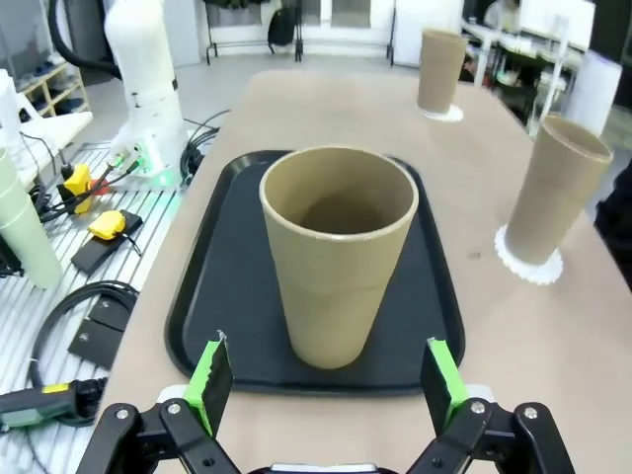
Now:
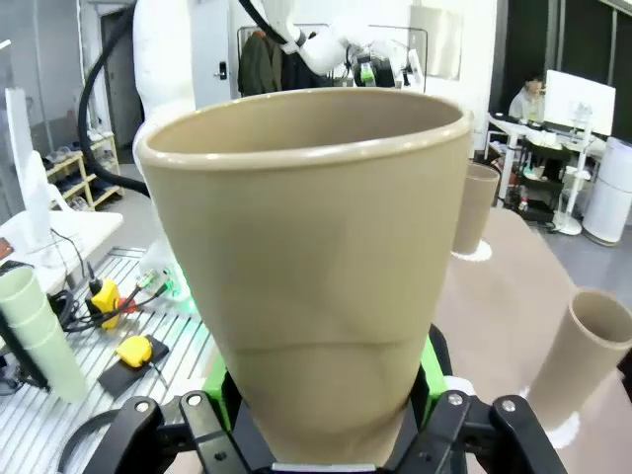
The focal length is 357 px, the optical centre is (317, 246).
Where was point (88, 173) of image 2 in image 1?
[53, 96]
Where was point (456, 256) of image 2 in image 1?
[427, 116]
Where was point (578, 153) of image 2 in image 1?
[553, 64]
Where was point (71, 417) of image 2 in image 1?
[46, 303]
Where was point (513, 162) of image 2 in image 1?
[486, 66]
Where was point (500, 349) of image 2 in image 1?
[474, 190]
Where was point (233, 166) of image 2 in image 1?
moved
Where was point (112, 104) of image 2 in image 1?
[72, 28]
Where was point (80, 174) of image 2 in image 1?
[45, 99]
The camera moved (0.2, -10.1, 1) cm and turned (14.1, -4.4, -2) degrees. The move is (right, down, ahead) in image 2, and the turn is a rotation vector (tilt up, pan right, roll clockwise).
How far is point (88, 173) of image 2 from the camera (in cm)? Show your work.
Same point in image 1: (53, 96)
Lens distortion: too large to triangulate
Estimated depth: about 273.0 cm
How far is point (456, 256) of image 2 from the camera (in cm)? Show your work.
Same point in image 1: (427, 116)
Lens distortion: too large to triangulate
Estimated depth: about 64.3 cm
